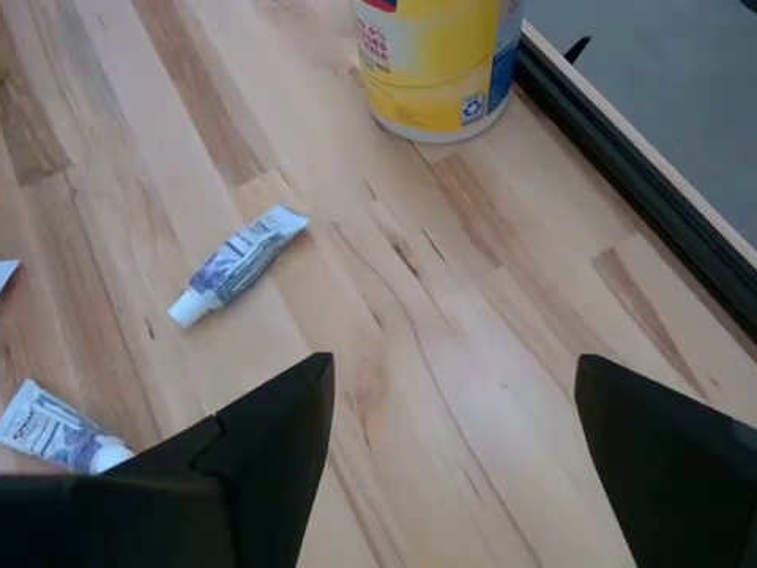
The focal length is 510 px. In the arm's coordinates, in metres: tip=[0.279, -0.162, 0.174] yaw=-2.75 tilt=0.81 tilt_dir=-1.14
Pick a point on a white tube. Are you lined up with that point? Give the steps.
White tube: at (44, 428)
Where the gripper would land if it went straight down: (440, 471)
Error right in the picture ~ -0.222 m
Error up in the picture ~ 0.021 m
Picture right, in the arm's axes = (cos(yaw), sin(yaw)) = (cos(-2.75), sin(-2.75)) = (-0.924, -0.382)
Picture up, in the arm's axes = (-sin(yaw), cos(yaw)) = (0.382, -0.924)
Move = error right * picture right + error up * picture up = -0.222 * (-0.924, -0.382) + 0.021 * (0.382, -0.924) = (0.213, 0.065) m
Goal = tip + move = (0.279, -0.162) + (0.213, 0.065) = (0.492, -0.097) m
Length of the move = sqrt(0.213**2 + 0.065**2) = 0.223 m
Lined up (within 0.02 m)? 0.223 >= 0.02, so no
